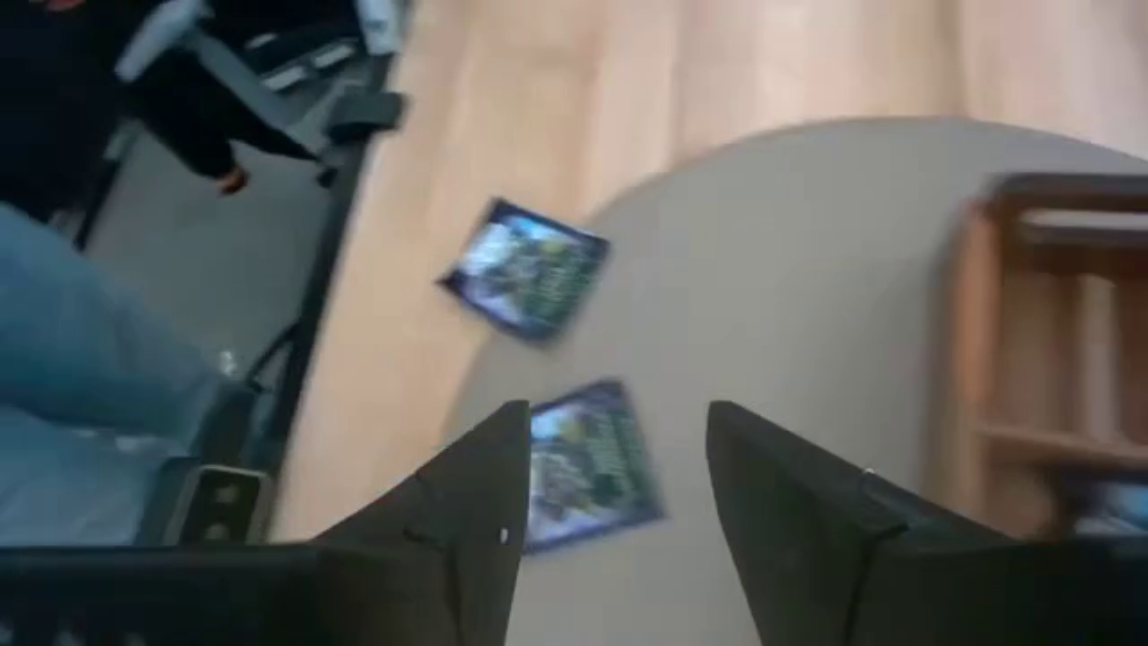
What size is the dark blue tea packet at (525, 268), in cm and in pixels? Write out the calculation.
Actual span ≈ 6.2 cm
Edges: (491, 318), (557, 222)
Apparent span = √((557 - 491)² + (318 - 222)²) = 116 px
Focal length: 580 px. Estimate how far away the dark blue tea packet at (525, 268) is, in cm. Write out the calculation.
Depth = focal length · actual span / apparent span = 580 · 6.2 / 116 = 31.0 cm
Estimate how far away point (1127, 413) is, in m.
0.197
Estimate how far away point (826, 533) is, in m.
0.068
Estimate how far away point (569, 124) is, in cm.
33.5
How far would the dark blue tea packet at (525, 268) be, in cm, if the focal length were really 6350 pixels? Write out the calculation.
Depth = focal length · actual span / apparent span = 6350 · 6.2 / 116 = 339.4 cm
